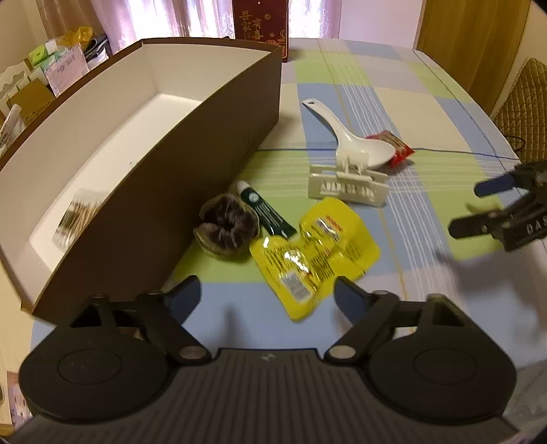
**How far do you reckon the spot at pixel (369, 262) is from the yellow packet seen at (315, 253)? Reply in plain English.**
The actual distance between the spot at pixel (369, 262) and the yellow packet seen at (315, 253) is close to 5.7 centimeters.

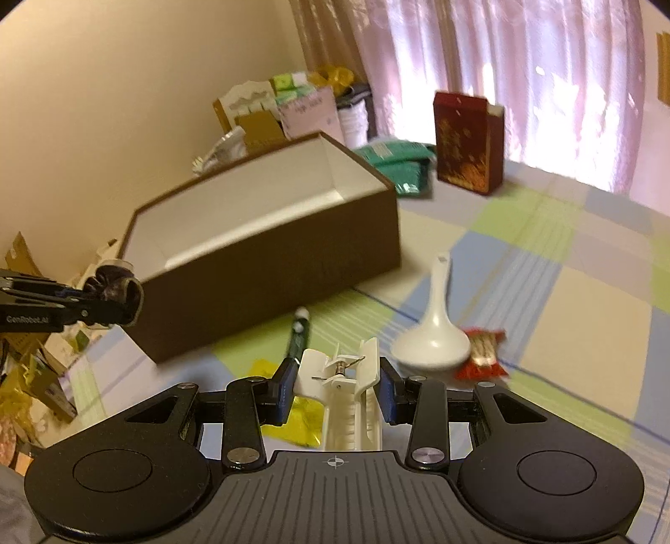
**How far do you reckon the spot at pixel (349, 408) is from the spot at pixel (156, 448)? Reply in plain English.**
The actual distance between the spot at pixel (349, 408) and the spot at pixel (156, 448) is close to 9.0 centimeters.

